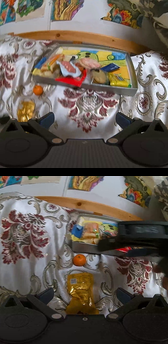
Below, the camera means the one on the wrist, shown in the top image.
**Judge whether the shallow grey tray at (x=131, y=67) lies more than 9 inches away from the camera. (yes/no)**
Yes

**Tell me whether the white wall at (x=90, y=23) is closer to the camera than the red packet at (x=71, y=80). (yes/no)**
No

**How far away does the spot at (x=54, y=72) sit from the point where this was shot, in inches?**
I'd estimate 12 inches.

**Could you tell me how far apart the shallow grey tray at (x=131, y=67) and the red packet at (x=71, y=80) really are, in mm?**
About 240 millimetres apart.

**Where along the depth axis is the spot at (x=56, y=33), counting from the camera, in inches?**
18 inches from the camera.

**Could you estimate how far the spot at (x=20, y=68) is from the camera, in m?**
0.30 metres.

